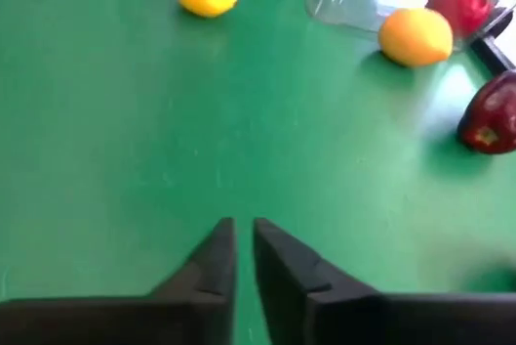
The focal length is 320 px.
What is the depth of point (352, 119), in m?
0.302
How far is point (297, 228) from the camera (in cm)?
22.5
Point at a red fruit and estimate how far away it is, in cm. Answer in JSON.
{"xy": [492, 126], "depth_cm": 28.4}
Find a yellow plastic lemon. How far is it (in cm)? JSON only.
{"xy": [416, 29], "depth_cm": 33.8}
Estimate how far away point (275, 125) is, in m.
0.277
